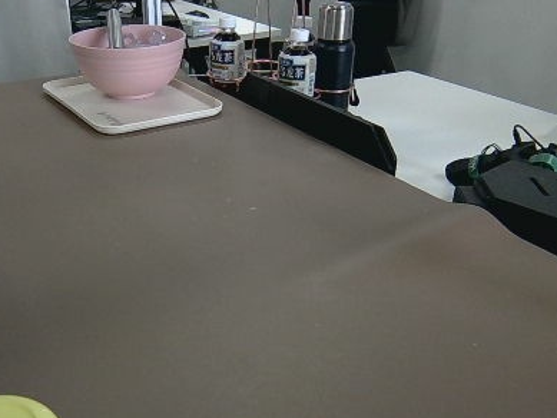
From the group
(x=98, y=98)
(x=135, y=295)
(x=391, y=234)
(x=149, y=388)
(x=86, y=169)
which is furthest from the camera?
(x=98, y=98)

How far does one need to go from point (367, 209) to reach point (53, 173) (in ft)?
1.305

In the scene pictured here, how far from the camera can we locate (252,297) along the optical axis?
1.944 ft

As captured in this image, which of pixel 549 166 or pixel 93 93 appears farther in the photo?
pixel 93 93

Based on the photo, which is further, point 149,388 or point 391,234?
point 391,234

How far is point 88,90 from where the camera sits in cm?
115.1

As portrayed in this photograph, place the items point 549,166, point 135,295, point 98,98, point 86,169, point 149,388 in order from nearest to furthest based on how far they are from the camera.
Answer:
1. point 149,388
2. point 135,295
3. point 86,169
4. point 549,166
5. point 98,98

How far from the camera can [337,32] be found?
3.745 feet

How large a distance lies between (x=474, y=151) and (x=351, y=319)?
712 mm

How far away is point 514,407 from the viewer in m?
0.477

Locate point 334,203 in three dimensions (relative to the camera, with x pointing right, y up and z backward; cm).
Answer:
(6.4, 0.5, -77.5)

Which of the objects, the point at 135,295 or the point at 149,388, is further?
the point at 135,295

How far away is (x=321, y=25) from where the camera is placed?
45.13 inches

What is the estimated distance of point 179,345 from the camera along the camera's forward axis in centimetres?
52.2

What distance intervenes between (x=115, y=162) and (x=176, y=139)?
0.387 ft

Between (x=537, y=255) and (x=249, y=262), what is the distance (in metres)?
0.284

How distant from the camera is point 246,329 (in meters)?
0.547

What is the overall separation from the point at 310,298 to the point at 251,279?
60 millimetres

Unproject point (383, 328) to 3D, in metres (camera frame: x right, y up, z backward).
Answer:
(0.087, -0.100, -0.557)

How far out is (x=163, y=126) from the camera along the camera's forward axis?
39.66 inches

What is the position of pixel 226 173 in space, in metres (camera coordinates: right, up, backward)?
(-0.066, 0.045, -0.850)

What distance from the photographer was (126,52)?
1.048 m

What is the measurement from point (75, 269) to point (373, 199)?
355 millimetres
